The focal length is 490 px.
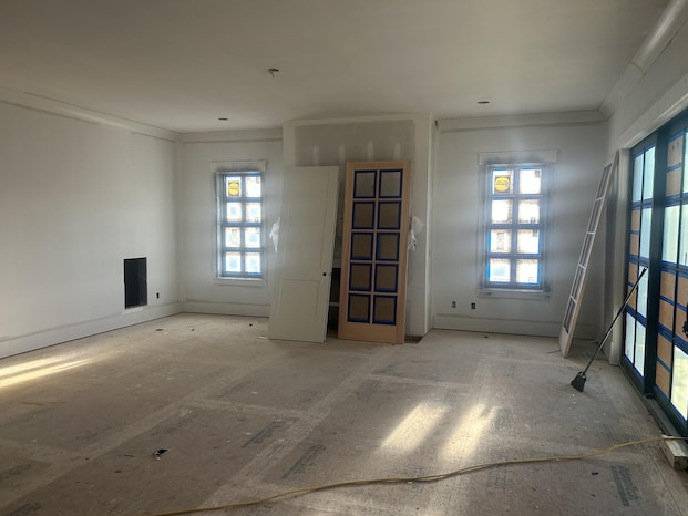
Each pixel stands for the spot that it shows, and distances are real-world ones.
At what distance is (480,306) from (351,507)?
451cm

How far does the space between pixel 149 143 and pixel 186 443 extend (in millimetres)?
5280

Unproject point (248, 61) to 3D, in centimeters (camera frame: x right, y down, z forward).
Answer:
(-83, -171, 423)

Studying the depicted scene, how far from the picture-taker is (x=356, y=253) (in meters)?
6.18

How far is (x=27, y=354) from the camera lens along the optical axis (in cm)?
533

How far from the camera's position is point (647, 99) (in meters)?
3.97

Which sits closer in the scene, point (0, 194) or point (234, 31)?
point (234, 31)

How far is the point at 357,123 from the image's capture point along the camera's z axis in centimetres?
637

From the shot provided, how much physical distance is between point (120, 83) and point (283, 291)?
2.93 metres

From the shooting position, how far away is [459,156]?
6513 millimetres

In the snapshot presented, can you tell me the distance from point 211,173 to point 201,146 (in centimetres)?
46

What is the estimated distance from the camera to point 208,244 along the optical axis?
7.75m

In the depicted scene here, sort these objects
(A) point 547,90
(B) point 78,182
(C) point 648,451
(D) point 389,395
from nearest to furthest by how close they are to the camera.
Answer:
(C) point 648,451, (D) point 389,395, (A) point 547,90, (B) point 78,182

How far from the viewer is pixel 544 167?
625cm

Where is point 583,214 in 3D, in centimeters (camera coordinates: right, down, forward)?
(301, -55, 611)

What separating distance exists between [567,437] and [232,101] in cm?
476

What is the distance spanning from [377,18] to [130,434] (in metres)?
3.29

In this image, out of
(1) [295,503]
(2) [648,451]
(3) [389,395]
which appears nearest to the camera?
(1) [295,503]

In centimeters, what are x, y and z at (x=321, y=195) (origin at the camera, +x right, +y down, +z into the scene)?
(-29, -81, 630)

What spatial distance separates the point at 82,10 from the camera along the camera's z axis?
126 inches

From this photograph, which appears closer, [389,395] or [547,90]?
[389,395]

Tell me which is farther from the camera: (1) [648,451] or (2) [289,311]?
(2) [289,311]

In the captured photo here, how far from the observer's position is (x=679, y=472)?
2769 millimetres
